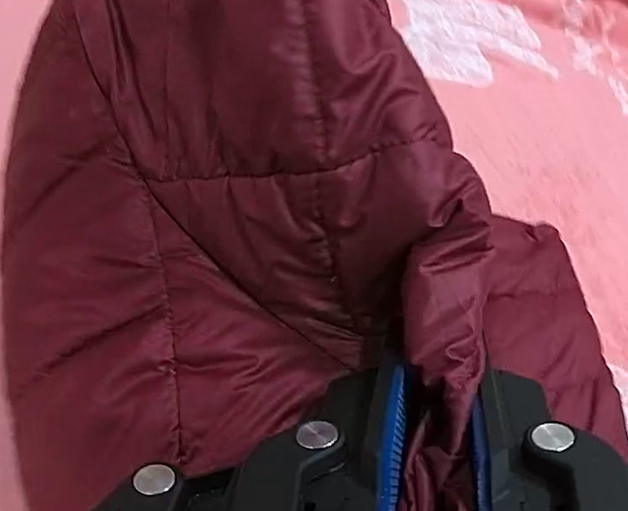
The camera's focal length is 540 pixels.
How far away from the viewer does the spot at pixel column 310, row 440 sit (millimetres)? Approx. 81 mm.
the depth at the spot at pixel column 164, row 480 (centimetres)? Approx. 7 cm.
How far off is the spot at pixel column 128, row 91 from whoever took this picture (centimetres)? Approx. 14 cm.
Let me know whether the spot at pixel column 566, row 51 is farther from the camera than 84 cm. No.
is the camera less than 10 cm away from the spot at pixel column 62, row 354 No.
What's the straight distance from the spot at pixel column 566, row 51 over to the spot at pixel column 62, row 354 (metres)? Approx. 0.68 m.
